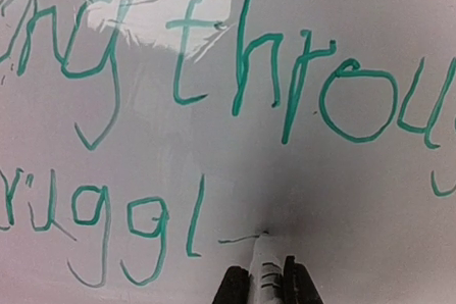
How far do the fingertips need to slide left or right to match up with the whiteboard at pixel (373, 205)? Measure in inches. 1.7 inches right
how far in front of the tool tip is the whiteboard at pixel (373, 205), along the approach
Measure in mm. around 43 millimeters
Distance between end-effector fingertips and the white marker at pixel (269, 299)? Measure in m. around 0.020 meters
